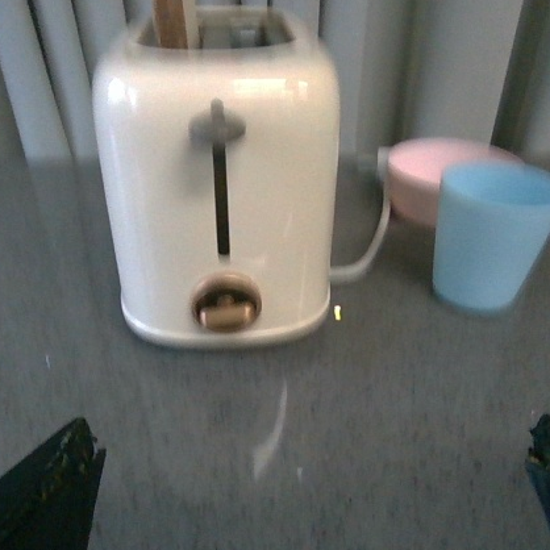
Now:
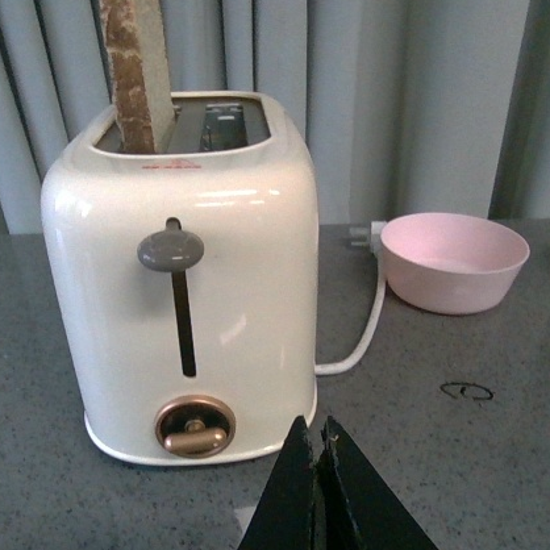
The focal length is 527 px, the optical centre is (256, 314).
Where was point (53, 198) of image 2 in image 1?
[105, 85]
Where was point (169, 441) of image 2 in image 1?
[203, 314]
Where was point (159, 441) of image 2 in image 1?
[194, 315]
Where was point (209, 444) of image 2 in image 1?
[240, 317]
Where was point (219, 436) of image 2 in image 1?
[248, 309]
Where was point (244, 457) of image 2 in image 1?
[267, 336]
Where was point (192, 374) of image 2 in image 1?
[226, 252]
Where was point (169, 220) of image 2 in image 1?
[213, 100]
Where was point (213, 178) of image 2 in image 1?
[252, 67]
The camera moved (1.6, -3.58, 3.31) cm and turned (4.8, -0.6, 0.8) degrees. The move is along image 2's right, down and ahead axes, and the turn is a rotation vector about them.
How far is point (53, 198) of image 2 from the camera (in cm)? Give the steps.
In image 1: (105, 85)
Lens distortion: small
Without the rotation = (105, 85) rotated by (-4.8, 0.6, -0.8) degrees = (113, 138)
Disparity in x = 113 - 53 = 60 px
Pixels from centre = 113 - 256 = -143 px
Depth = (focal length × move right - pixels from centre × move ahead) / disparity = (527 × 1.6 - (-143) × 3.31) / 60 = (843.2 - (-473.33)) / 60 = 1316.53 / 60 = 21.9 cm
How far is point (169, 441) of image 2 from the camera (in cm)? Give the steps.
In image 1: (203, 314)
Lens distortion: small
Without the rotation = (203, 314) rotated by (-4.8, 0.6, -0.8) degrees = (209, 359)
Disparity in y = 359 - 441 = -82 px
Pixels from centre = 359 - 314 = 45 px
Depth = (focal length × move down - pixels from centre × move ahead) / disparity = (527 × (-3.58) - 45 × 3.31) / (-82) = (-1886.66 - 148.95) / (-82) = -2035.61 / (-82) = 24.8 cm
